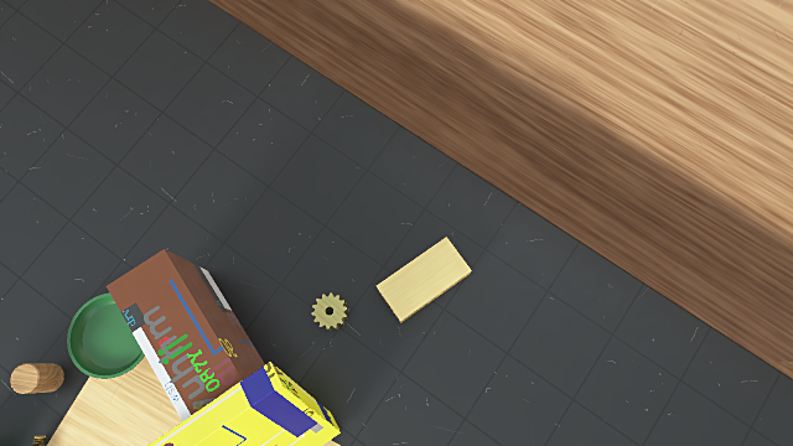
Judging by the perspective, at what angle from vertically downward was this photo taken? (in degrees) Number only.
14
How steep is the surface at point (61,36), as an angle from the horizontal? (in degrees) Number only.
0
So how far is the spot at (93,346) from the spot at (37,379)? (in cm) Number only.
4.1
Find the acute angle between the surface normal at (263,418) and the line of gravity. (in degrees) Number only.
66
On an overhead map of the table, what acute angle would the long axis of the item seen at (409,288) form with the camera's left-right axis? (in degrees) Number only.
35
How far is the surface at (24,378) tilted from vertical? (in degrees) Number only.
90
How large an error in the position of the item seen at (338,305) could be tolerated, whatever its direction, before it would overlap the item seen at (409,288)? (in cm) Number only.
2.5
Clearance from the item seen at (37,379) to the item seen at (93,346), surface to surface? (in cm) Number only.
1.3
